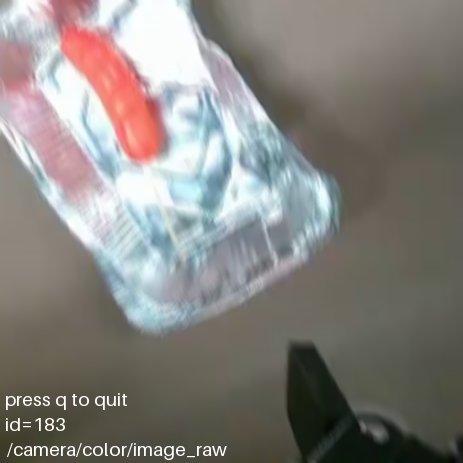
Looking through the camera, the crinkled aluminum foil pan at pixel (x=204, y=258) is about 35.0 cm away.
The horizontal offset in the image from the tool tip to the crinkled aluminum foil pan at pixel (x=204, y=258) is 3.1 cm right.
